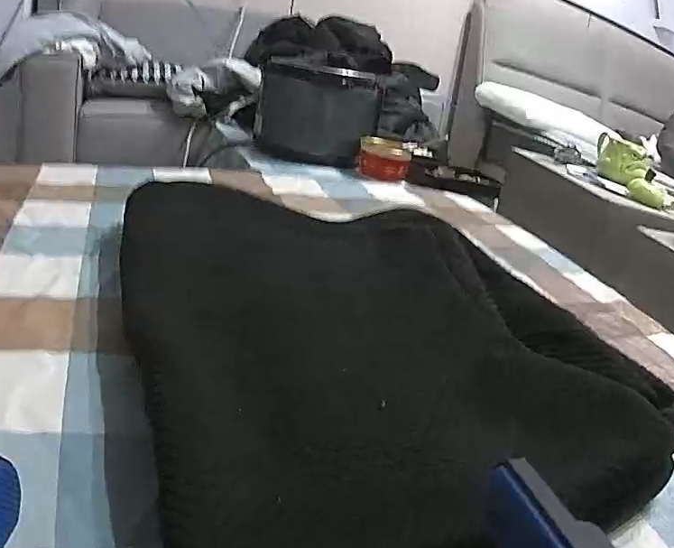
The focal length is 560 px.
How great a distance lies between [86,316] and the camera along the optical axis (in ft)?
1.096

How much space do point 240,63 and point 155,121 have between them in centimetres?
34.7

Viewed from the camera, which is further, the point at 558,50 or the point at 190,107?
the point at 558,50

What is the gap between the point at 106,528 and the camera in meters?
0.193

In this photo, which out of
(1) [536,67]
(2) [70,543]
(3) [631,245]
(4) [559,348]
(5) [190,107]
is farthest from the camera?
(1) [536,67]

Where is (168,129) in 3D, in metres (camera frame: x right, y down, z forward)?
(-0.536, -0.476, 1.711)

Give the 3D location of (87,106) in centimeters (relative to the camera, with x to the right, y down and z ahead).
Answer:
(-80.5, -56.8, 164.9)

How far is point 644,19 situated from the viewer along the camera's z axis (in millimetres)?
3238

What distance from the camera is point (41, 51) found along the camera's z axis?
1.577m

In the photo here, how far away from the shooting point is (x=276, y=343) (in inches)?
11.78

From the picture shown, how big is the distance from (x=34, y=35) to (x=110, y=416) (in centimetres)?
186.7

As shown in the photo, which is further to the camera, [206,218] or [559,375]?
[206,218]

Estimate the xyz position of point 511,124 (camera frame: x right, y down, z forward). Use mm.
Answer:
(907, -763, 2697)

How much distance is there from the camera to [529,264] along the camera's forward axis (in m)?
0.601

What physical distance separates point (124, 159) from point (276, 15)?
1.197m

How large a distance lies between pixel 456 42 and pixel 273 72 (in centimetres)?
186.4

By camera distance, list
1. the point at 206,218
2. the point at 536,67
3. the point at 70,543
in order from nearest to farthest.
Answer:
the point at 70,543, the point at 206,218, the point at 536,67

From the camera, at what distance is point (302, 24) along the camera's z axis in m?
2.256

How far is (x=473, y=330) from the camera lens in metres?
0.349

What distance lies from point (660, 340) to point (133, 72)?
1816 millimetres

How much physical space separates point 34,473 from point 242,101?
1.662m

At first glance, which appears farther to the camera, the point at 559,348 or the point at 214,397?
the point at 559,348

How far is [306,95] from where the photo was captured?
1278mm
